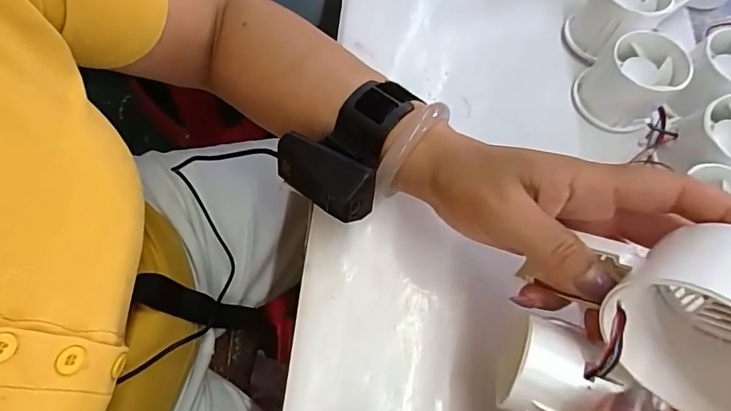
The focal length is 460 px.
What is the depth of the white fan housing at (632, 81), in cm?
33.4
